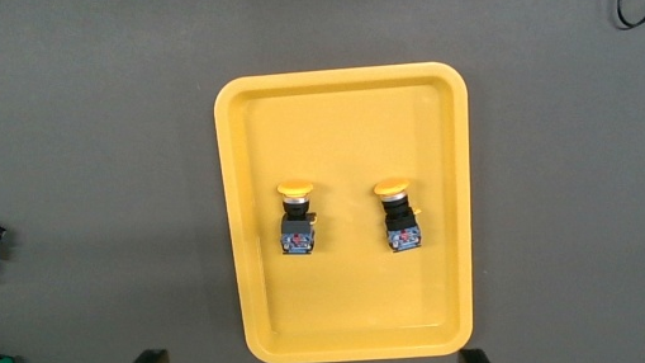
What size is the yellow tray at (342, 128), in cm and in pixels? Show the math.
True size: about 33.2 cm
Edges: (339, 70), (356, 359)
Size in the image = sqrt((356 - 339)^2 + (359 - 70)^2) = 289 px
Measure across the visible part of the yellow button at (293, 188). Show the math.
True size: about 3.8 cm
Edges: (278, 188), (312, 188)
Size in the image = 312 - 278 = 34 px
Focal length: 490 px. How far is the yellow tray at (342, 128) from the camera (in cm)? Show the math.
Distance = focal length * true size / size in the image = 490 * 33.2 / 289 = 56.3 cm
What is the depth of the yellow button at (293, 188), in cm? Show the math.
Distance = focal length * true size / size in the image = 490 * 3.8 / 34 = 54.8 cm
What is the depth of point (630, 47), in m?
0.516
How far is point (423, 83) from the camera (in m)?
0.526
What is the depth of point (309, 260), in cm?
58.3
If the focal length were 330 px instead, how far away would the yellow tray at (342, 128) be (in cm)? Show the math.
Distance = focal length * true size / size in the image = 330 * 33.2 / 289 = 37.9 cm
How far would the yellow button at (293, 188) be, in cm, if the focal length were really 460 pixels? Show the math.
Distance = focal length * true size / size in the image = 460 * 3.8 / 34 = 51.4 cm
